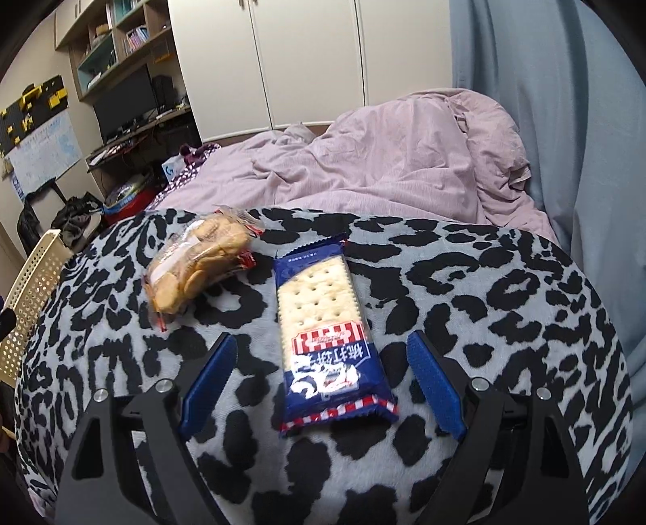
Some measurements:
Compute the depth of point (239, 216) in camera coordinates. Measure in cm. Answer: 18.1 cm
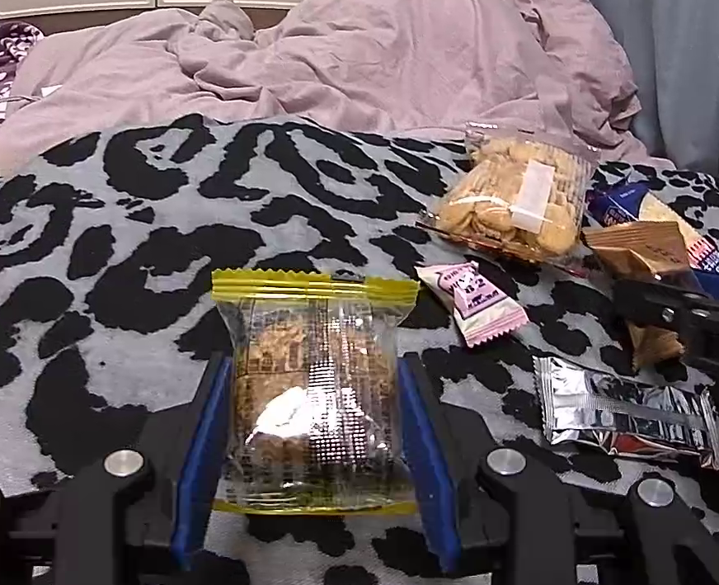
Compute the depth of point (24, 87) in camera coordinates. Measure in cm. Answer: 75.9 cm
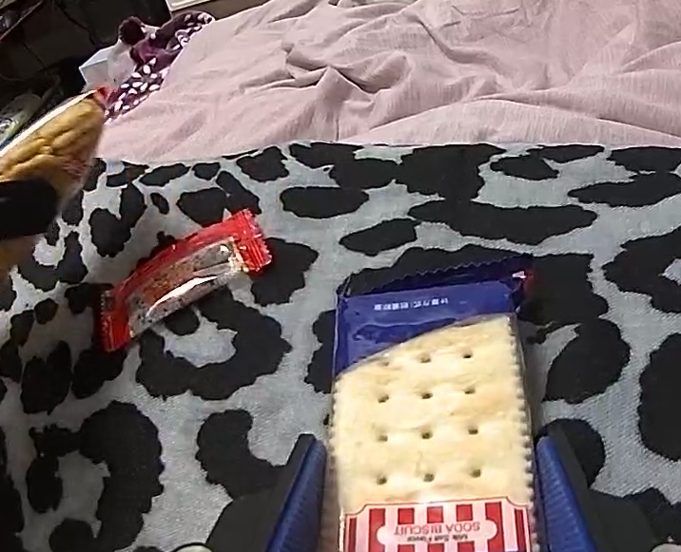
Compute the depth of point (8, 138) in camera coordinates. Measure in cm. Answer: 162.6 cm
